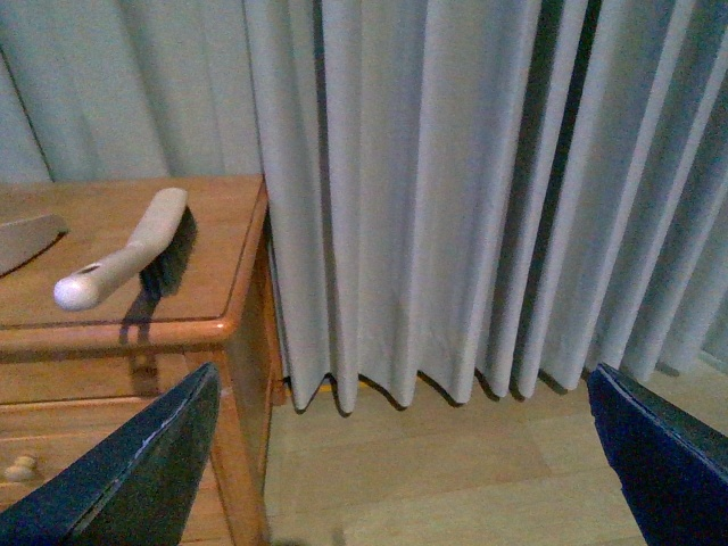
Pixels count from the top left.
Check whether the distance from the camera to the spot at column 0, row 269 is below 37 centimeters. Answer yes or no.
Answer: no
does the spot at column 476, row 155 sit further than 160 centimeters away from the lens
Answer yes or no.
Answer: no
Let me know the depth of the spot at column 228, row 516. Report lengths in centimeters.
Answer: 57.2 centimeters
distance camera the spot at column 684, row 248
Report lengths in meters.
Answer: 0.851 meters
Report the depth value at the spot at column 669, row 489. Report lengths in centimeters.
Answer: 7.7 centimeters
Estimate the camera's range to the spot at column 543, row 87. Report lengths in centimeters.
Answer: 67.4 centimeters
